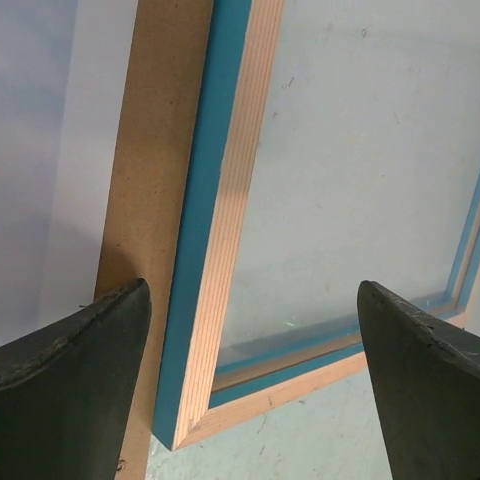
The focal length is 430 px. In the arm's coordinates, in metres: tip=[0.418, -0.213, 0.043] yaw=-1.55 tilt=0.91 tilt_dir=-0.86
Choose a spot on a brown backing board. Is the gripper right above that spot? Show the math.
Brown backing board: at (172, 22)
Spot straight below the gripper: (219, 279)
Error right in the image ≈ -0.005 m
Error up in the image ≈ 0.087 m
Image right, in the arm's axes = (cos(yaw), sin(yaw)) = (cos(-1.55), sin(-1.55)) = (0.021, -1.000)
Image up, in the arm's axes = (-sin(yaw), cos(yaw)) = (1.000, 0.021)
Move = error right * image right + error up * image up = -0.005 * (0.021, -1.000) + 0.087 * (1.000, 0.021) = (0.087, 0.007) m
Target = tip + move = (0.418, -0.213) + (0.087, 0.007) = (0.505, -0.206) m
Distance to move = sqrt(0.087^2 + 0.007^2) = 0.087 m
Lined up (within 0.02 m)? 0.087 >= 0.02, so no
